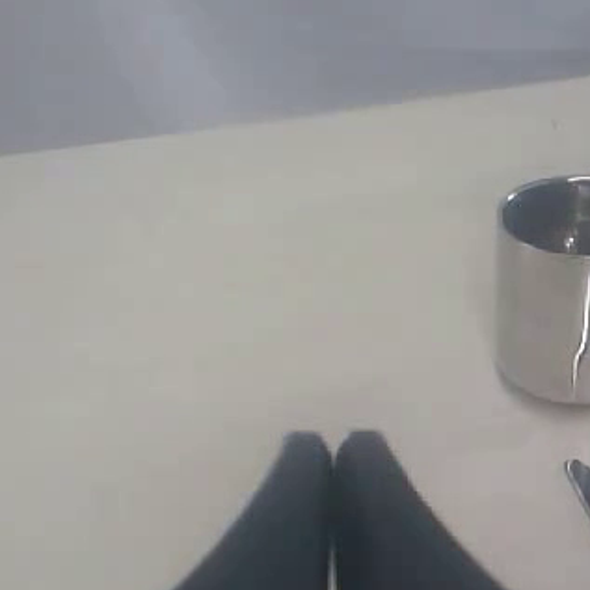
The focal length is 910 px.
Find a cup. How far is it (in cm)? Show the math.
Position in the image: (576, 293)
Opposite edges: (573, 403), (585, 176)
Apparent size = sqrt((585 - 573)^2 + (403 - 176)^2) = 227 px
Real size: about 9.4 cm
Depth = focal length * real size / apparent size = 910 * 9.4 / 227 = 37.7 cm
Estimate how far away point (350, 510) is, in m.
0.093
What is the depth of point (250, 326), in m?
0.450
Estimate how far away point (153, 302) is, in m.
0.474
